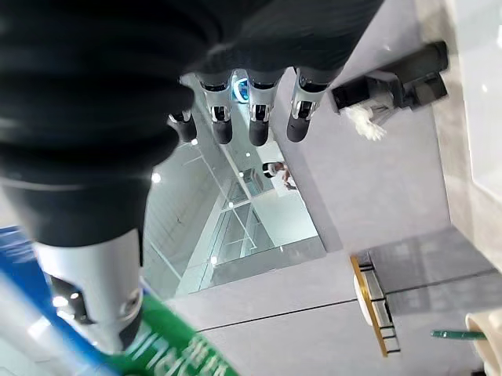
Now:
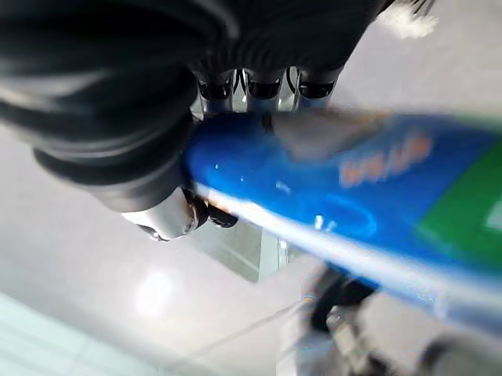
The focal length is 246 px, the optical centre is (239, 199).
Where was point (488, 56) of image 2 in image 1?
[415, 174]
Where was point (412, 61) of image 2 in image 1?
[358, 155]
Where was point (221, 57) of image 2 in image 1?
on the gripper
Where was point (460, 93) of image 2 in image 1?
[386, 194]
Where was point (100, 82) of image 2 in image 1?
on the gripper
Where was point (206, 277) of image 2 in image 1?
hidden
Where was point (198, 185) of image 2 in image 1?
moved
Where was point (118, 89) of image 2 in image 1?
on the gripper
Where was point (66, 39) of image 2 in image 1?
on the gripper
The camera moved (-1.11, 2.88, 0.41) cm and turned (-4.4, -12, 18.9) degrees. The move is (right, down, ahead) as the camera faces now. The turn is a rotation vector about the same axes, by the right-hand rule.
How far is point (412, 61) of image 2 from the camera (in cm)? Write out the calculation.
Match in image 1: (358, 155)
Lens distortion: small
Corrected for the turn = (358, 155) rotated by (4.4, 12, -18.9) degrees = (404, 77)
Parallax in y = 77 - 61 = 16 px
Pixels from centre = 77 - 199 = -122 px
Depth = (focal length * move down - pixels from centre * move ahead) / parallax = (246 * 2.88 - (-122) * 0.41) / 16 = (708.48 - (-50.02)) / 16 = 758.5 / 16 = 47.4 cm
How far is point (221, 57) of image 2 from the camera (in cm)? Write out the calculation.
Match in image 1: it moves with the camera, so can't triangulate
Depth by eye ~ 7.4 cm
